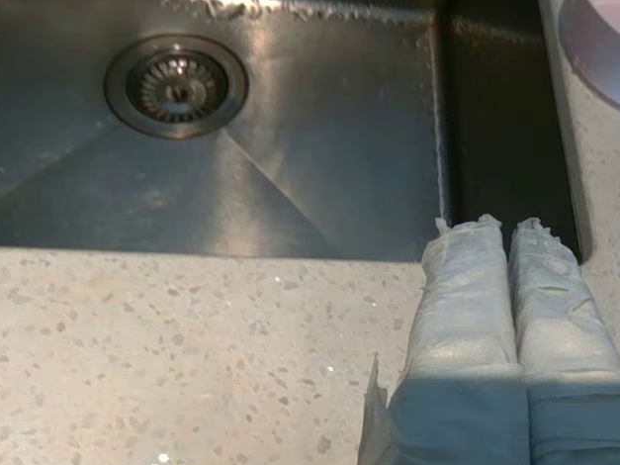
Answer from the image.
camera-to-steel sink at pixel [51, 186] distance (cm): 55
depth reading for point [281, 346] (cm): 24
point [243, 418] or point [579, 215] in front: point [243, 418]
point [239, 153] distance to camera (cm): 57
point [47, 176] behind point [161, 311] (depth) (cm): 30
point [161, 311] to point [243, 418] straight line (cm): 5
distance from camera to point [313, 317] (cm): 25
